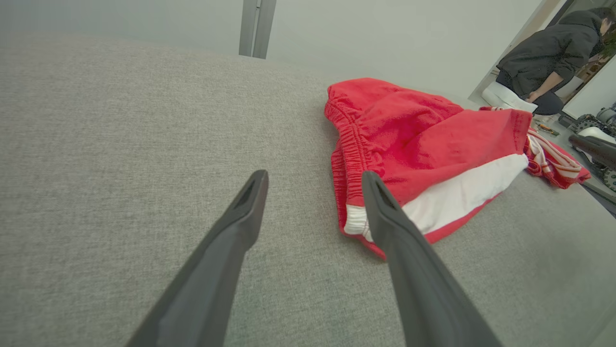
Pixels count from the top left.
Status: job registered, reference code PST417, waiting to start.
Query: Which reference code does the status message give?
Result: PST417
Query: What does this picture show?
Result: Two dark gripper fingers reach over a grey surface towards a crumpled red and white cloth item, with a striped cloth and a person in dark clothing farther back.
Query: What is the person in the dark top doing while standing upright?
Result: They aren't upright; they're crouched or bent over
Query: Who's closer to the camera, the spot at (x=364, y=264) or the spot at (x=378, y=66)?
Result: the spot at (x=364, y=264)
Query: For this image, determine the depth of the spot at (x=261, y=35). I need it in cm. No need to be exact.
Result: 63 centimeters
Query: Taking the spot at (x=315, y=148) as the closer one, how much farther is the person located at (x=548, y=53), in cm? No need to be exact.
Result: 150 centimeters
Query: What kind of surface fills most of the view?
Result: A plain greyish surface
